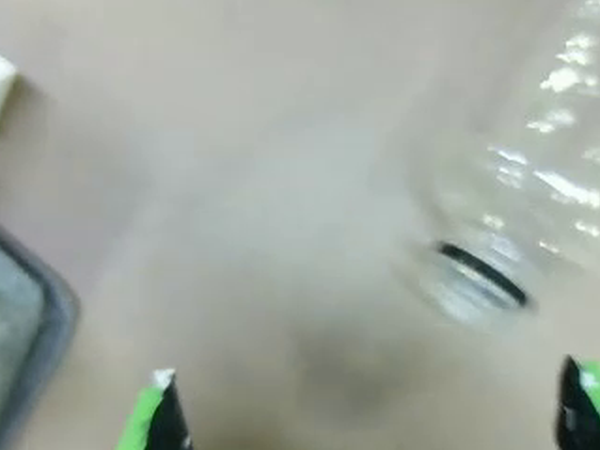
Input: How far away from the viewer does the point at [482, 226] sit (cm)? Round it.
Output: 27 centimeters
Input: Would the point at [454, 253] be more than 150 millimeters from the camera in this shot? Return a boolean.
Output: true
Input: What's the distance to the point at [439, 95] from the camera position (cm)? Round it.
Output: 27 centimeters
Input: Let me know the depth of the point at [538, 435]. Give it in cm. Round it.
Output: 27 centimeters
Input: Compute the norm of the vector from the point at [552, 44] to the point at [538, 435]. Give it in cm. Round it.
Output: 17 centimeters
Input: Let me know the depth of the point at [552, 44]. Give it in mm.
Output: 278 millimeters
